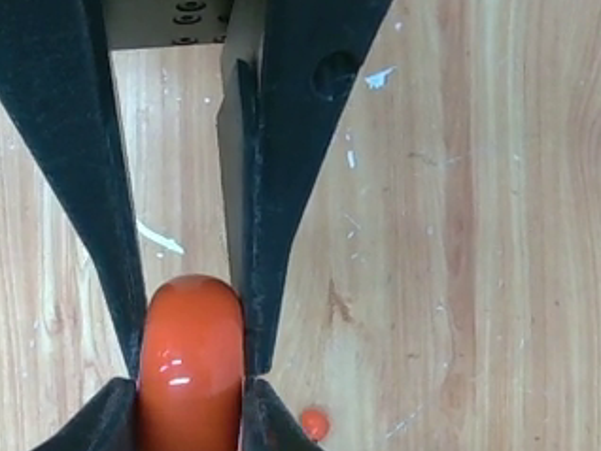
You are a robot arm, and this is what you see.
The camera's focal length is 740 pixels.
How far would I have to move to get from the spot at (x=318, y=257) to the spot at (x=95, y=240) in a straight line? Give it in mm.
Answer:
Around 248 millimeters, point to point.
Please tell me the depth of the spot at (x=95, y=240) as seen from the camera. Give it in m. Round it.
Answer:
It's about 0.14 meters away.
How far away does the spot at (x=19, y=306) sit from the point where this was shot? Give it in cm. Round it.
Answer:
The spot at (x=19, y=306) sits about 37 centimeters away.
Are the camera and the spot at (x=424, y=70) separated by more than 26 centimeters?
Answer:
Yes.
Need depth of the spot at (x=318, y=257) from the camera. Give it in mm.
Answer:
It's about 379 millimeters away.
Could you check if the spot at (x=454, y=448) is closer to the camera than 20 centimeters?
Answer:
No.
